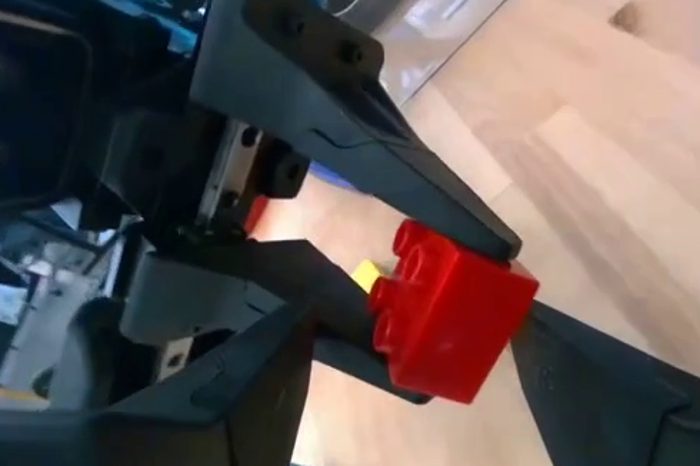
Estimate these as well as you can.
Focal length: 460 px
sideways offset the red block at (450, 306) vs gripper 0.2 in right
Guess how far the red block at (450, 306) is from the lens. about 3.6 in
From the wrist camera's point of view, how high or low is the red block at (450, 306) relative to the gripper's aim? 0.5 in up
